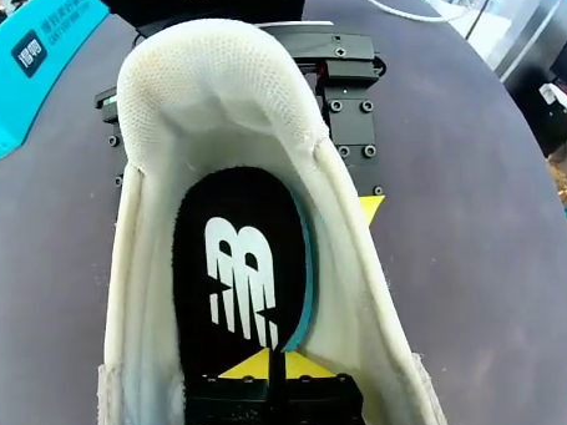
* **depth reading for the point at (423, 342):** 13.2 cm
* **sensor-to-point at (477, 355) distance:** 12.8 cm
* **the point at (299, 52) depth (from camera):** 9.2 cm
* **measured depth of the point at (428, 187):** 17.5 cm
